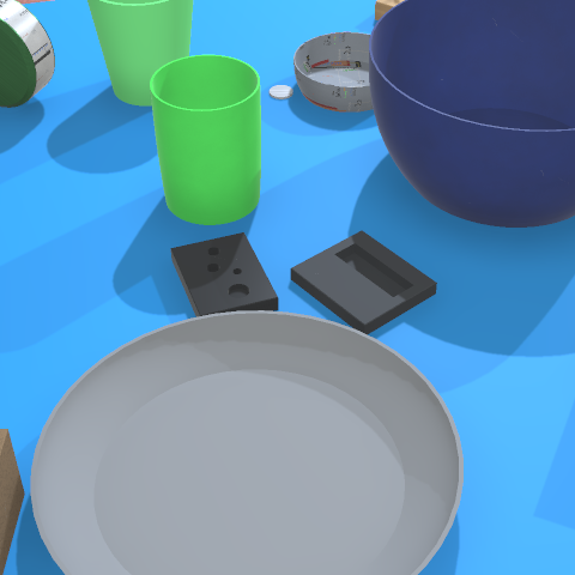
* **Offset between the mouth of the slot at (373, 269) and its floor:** 0.3 inches
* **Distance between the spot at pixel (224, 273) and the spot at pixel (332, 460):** 6.5 inches
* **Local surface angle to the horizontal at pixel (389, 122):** 82°
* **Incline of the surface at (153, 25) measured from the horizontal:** 82°
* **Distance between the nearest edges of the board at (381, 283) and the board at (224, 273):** 0.7 inches
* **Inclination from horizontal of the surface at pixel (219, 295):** 0°
